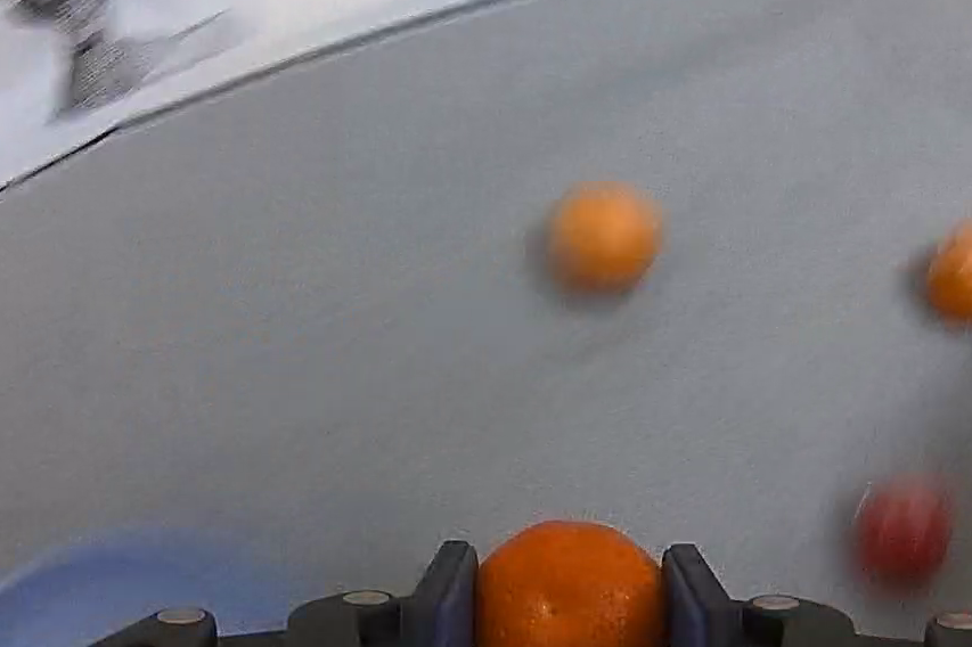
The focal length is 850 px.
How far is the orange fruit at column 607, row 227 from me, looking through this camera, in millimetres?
The orange fruit at column 607, row 227 sits about 292 millimetres away.

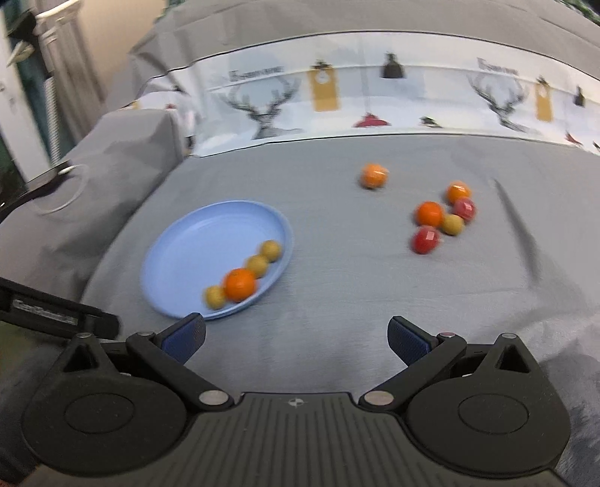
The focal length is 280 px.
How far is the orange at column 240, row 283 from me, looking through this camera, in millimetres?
The orange at column 240, row 283 sits about 288 millimetres away.

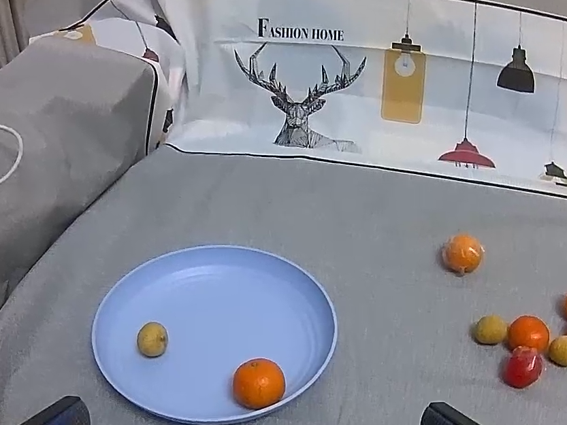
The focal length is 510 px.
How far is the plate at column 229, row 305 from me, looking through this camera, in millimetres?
The plate at column 229, row 305 sits about 449 millimetres away.

